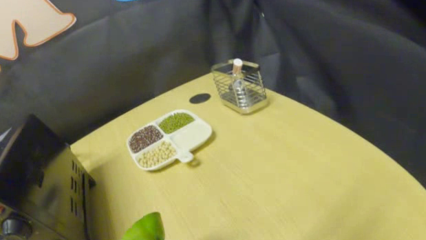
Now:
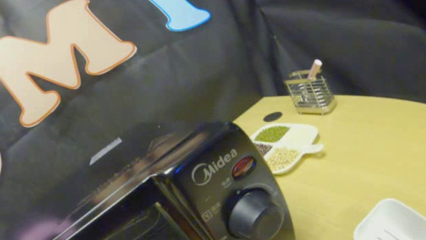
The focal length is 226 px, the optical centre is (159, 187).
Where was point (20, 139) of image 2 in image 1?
out of view
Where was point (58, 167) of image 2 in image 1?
[0, 124]
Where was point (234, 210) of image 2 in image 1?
[3, 225]
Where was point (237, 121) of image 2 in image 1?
[165, 94]
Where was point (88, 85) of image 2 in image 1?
[25, 55]
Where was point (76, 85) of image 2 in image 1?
[14, 56]
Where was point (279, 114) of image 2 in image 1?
[207, 97]
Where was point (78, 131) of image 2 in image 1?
[15, 95]
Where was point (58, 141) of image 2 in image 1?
[0, 103]
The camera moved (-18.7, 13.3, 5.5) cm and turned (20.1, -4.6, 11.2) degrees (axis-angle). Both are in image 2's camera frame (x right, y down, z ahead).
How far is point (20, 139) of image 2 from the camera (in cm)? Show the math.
Same point in image 1: out of view, so can't triangulate
Depth by eye ~ 47.9 cm
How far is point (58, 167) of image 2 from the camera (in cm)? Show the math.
Same point in image 1: (0, 124)
Lens distortion: too large to triangulate
Depth by eye ~ 53.8 cm
